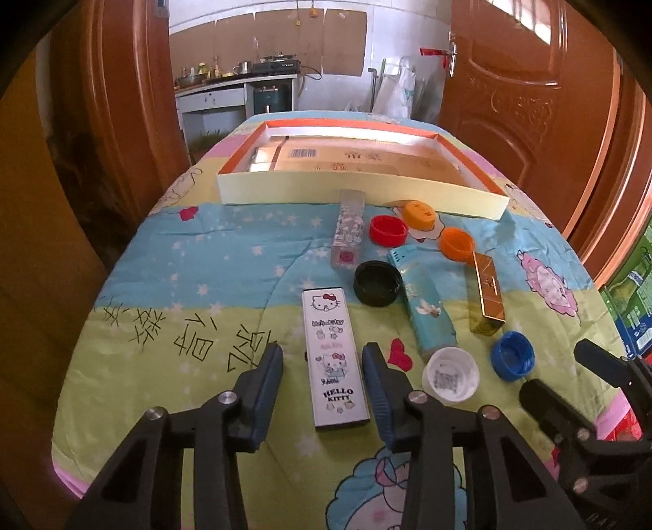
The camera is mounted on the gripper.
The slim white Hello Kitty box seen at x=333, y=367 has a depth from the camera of 4.5in.
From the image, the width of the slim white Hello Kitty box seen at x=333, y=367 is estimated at 1.0in.
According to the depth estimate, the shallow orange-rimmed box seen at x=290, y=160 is 10.9in from the camera.
